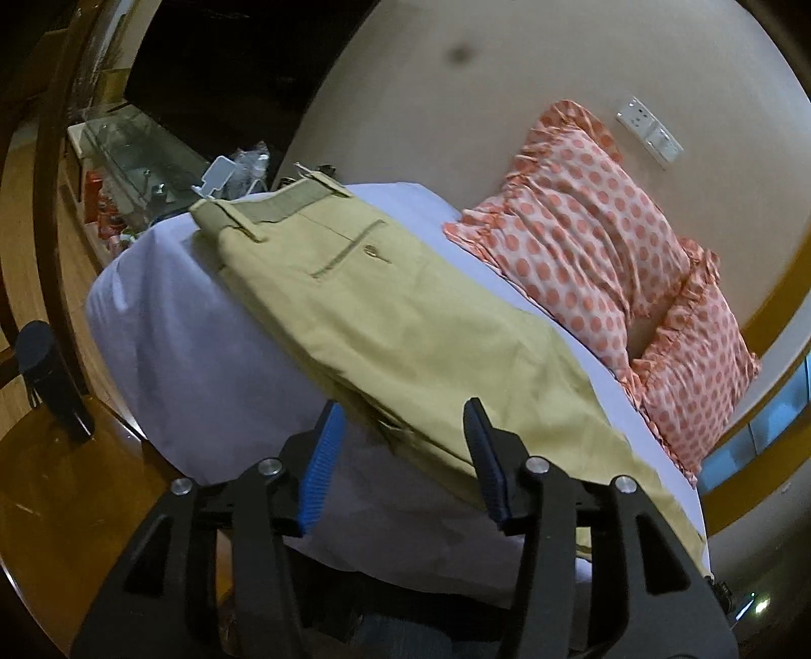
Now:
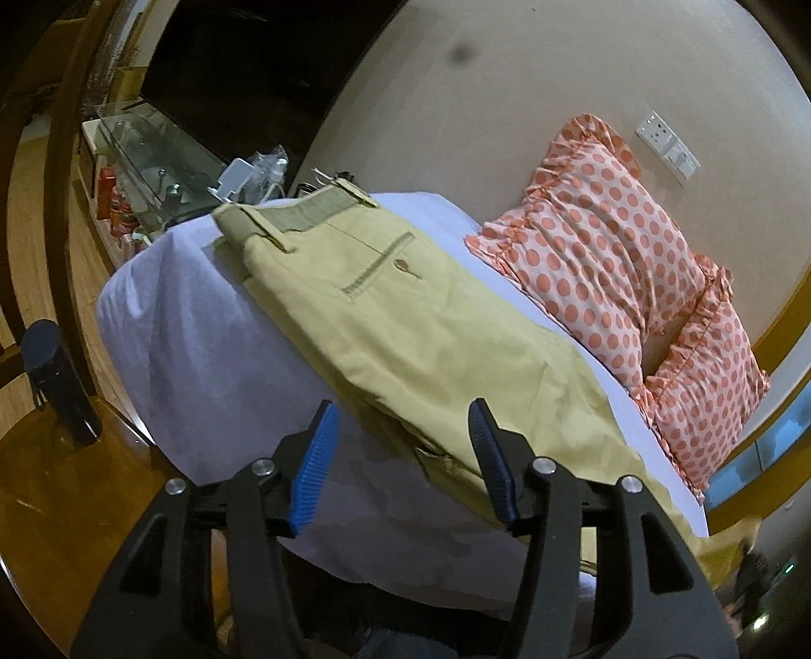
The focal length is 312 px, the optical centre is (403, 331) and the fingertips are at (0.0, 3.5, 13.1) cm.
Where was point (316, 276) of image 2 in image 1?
[286, 263]
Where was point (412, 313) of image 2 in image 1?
[380, 295]
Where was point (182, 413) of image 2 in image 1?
[169, 404]
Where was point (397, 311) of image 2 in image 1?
[364, 293]
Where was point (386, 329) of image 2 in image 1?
[351, 310]
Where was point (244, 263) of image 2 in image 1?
[218, 253]
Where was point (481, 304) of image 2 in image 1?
[452, 287]
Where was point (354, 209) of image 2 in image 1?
[327, 200]
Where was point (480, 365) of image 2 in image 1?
[449, 345]
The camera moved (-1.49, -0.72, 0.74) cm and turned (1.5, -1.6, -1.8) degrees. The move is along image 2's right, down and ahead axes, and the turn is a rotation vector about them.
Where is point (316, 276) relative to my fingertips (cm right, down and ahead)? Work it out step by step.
In image 1: (286, 263)
Lens distortion: too large to triangulate
Depth by eye ≈ 17.0 cm
Right of the camera ≈ -4.9 cm
Down from the camera ≈ -3.1 cm
From the fingertips = (right, down, depth) - fingertips = (-4.9, -3.1, 17.0) - (0.0, 3.5, 13.1) = (-4.9, -6.6, 3.9) cm
Between the fingers? no
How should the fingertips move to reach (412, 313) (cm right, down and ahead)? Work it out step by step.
In image 1: (380, 295)
Lens distortion: small
Without the rotation = (380, 295) rotated by (-1.5, 1.6, 1.8) degrees = (390, 303)
Shift in x = 390 - 412 = -22 px
Pixels from centre = 390 - 403 = -13 px
Depth = (focal length · move right - pixels from centre · move ahead) / shift = (312 · (-1.49) - (-13) · 0.74) / (-22) = (-464.88 - (-9.62)) / (-22) = -455.26 / (-22) = 20.7 cm
Right of the camera = (x - centre x) · depth / focal length = (412 - 403) · 20.7 / 312 = 0.6 cm
Down from the camera = (y - centre y) · depth / focal length = (313 - 331) · 20.7 / 312 = -1.2 cm
From the fingertips = (right, down, depth) - fingertips = (0.6, -1.2, 20.7) - (0.0, 3.5, 13.1) = (0.6, -4.7, 7.6) cm
Between the fingers? no
